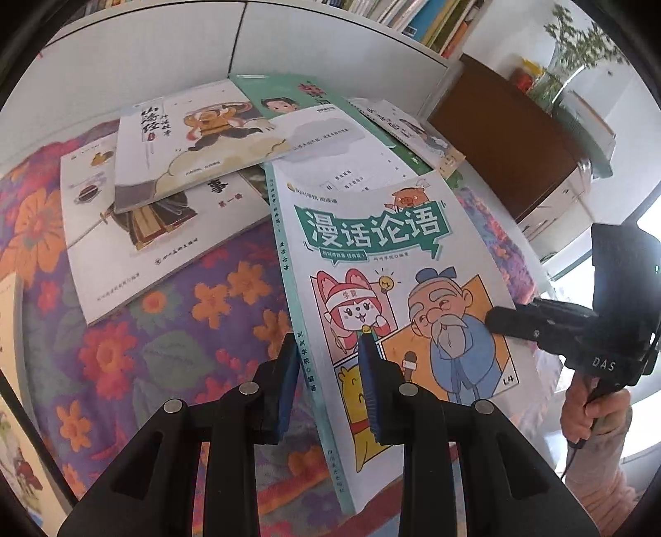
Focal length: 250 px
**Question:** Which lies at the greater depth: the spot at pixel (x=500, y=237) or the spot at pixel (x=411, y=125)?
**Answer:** The spot at pixel (x=411, y=125).

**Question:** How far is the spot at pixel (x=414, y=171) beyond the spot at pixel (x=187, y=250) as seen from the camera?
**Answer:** 0.152 m.

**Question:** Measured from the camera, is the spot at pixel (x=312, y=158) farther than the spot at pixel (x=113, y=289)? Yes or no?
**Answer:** Yes.

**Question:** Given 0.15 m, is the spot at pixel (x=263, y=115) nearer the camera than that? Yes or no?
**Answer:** No.

